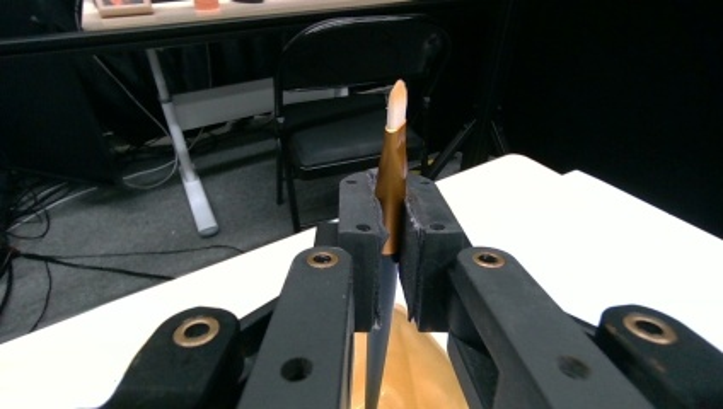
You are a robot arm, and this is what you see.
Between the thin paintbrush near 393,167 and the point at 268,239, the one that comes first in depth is the thin paintbrush near 393,167.
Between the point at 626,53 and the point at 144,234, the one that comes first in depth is the point at 626,53.
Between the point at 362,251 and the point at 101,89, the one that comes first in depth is the point at 362,251.
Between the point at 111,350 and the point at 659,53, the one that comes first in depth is the point at 111,350.
